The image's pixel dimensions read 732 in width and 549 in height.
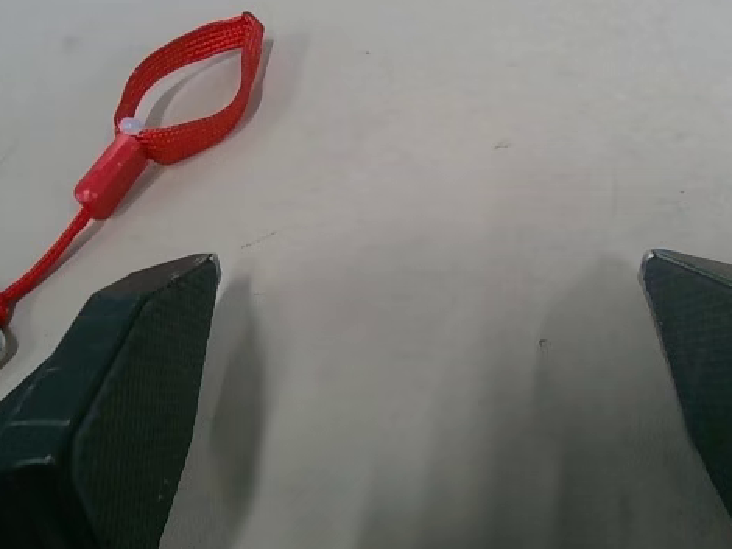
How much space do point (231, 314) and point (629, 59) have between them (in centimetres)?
9.8

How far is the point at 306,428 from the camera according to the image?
9.8cm

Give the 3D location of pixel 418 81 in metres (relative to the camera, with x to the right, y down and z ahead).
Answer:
(0.012, -0.043, 0.136)

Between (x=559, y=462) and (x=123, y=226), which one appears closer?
(x=559, y=462)

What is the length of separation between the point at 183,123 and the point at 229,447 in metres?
0.070

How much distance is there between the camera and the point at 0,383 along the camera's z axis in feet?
0.370

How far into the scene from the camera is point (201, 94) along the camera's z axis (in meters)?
0.147

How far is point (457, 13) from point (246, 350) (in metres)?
0.095

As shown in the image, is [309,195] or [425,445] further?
[309,195]

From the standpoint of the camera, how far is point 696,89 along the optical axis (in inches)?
4.77

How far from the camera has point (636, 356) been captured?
9.6 cm

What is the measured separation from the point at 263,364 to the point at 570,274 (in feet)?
0.180

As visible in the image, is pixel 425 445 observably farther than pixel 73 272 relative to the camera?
No

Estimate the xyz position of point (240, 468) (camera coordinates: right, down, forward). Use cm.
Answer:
(-1.9, 3.0, 9.7)

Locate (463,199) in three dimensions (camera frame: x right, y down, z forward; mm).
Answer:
(19, -14, 117)

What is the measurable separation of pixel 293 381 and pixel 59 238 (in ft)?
0.198

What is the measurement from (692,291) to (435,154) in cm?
5.8

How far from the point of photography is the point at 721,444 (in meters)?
0.075

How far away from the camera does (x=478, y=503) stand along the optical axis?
8.9 centimetres

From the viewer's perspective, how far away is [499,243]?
4.38 inches

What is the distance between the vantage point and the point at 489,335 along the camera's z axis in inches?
4.02
